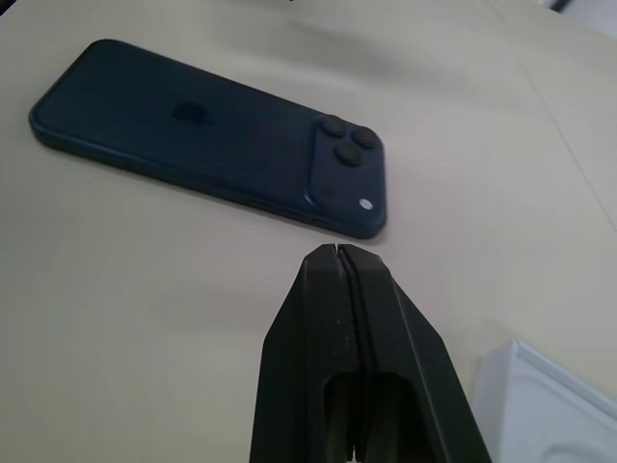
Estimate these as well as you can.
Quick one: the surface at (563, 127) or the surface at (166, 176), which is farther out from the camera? The surface at (563, 127)
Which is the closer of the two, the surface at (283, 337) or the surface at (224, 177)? The surface at (283, 337)
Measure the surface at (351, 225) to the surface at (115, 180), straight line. 107 millimetres
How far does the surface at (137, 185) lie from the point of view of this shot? 162 millimetres
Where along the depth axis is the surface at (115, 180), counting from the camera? 160 millimetres
